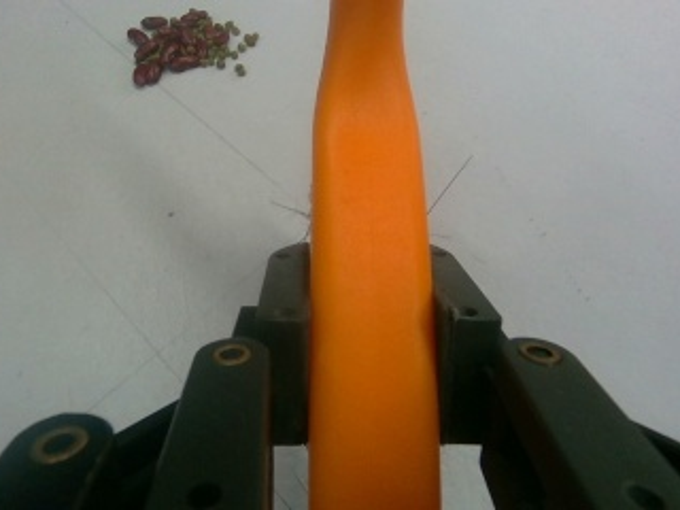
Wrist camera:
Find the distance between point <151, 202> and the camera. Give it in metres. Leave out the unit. 0.22
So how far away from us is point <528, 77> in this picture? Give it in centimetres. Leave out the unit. 27
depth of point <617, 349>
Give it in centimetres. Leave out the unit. 20
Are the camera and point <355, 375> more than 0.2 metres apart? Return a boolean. False
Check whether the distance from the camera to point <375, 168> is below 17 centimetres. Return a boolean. True
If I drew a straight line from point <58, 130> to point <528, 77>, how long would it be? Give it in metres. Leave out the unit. 0.26
